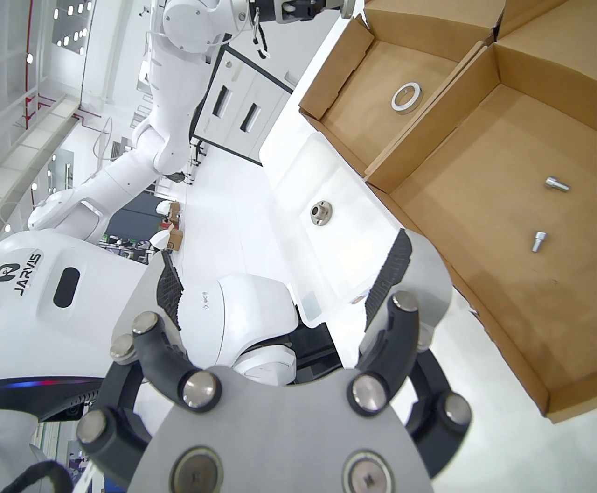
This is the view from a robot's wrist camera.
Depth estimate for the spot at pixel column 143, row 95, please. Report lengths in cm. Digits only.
577.8
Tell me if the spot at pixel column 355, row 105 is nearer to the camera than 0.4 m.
No.
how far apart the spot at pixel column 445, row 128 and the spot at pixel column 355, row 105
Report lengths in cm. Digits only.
23.3
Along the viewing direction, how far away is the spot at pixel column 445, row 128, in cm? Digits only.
30.2
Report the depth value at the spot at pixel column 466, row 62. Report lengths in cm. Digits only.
24.7
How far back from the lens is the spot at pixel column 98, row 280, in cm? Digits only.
36.5
